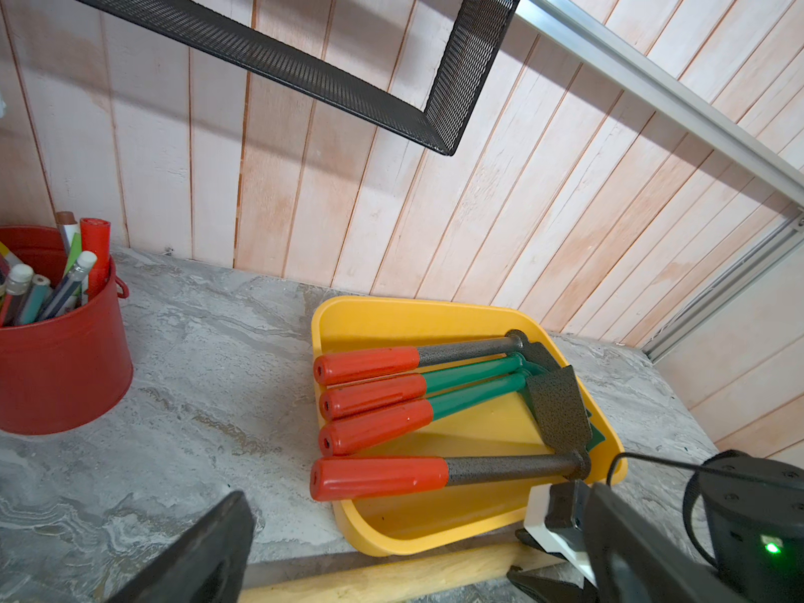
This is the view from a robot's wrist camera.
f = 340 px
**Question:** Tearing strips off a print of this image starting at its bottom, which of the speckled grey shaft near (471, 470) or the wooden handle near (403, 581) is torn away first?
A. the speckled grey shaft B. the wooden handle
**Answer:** B

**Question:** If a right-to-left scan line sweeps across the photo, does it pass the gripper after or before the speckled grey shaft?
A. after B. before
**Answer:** A

